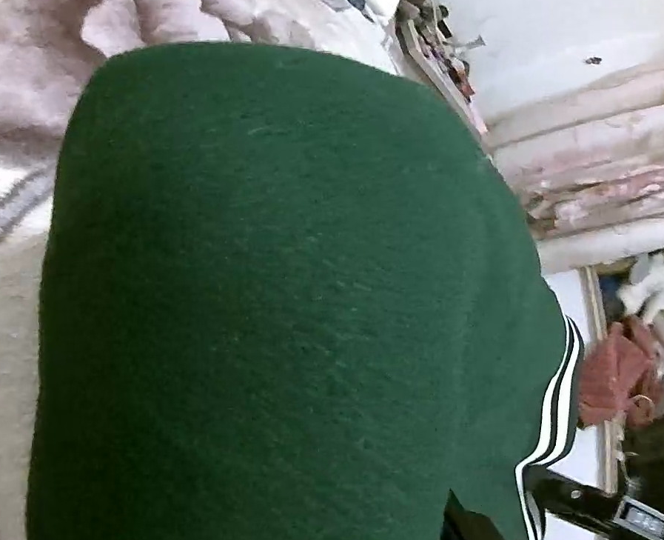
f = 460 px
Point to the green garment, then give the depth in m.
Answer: 257,301, 0.067 metres
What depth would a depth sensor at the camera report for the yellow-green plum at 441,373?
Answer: not in view
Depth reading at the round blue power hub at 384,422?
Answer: not in frame
